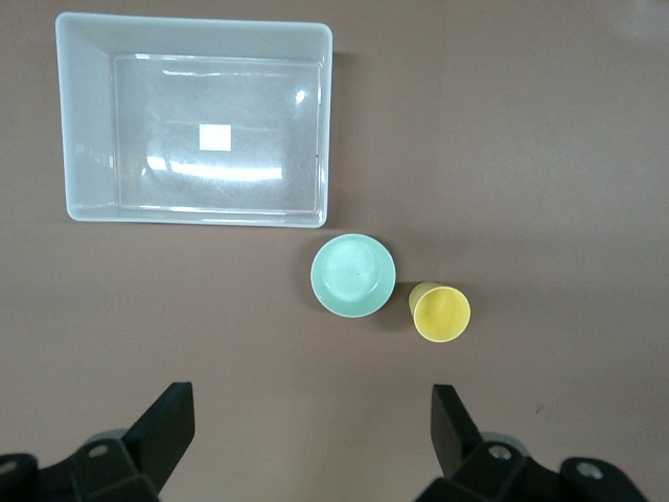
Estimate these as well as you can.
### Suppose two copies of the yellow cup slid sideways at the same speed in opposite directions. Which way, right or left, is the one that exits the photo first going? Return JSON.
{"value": "right"}

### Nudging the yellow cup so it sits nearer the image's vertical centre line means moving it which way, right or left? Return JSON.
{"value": "left"}

